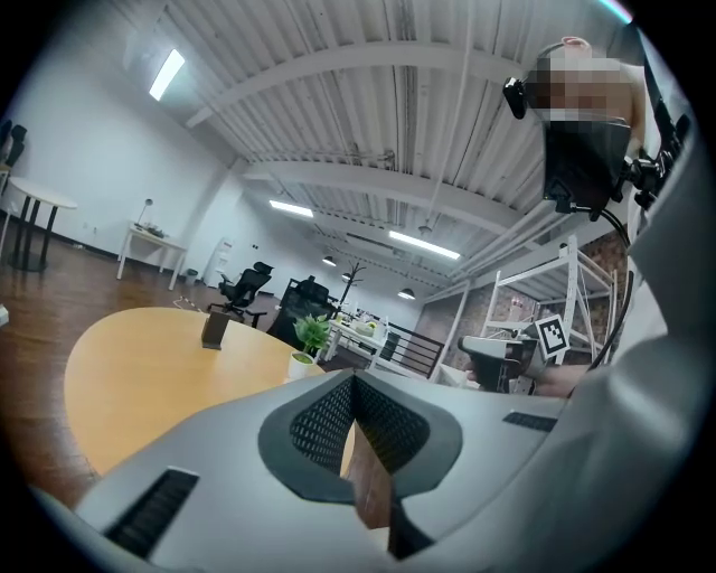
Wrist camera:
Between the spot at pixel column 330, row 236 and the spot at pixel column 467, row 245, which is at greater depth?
Looks like the spot at pixel column 330, row 236.
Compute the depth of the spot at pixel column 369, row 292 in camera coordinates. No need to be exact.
The depth is 5.6 m.
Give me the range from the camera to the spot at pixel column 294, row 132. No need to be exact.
It's roughly 2.0 m from the lens.
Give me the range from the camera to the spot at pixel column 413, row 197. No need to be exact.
2.0 m from the camera.
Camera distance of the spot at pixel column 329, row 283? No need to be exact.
About 5.4 m from the camera.
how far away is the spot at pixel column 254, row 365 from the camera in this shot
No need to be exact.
The spot at pixel column 254, row 365 sits about 0.6 m away.
